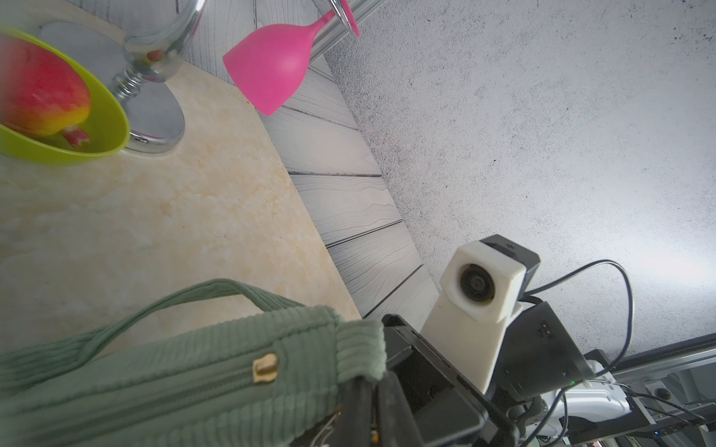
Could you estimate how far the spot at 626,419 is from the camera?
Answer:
Somewhere near 12.8 in.
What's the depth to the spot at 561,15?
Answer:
I'd estimate 21.0 in.
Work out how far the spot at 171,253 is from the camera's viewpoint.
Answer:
About 12.0 in from the camera.
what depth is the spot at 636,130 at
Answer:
It's roughly 21.4 in from the lens.
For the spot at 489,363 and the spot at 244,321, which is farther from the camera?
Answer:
Farther: the spot at 489,363
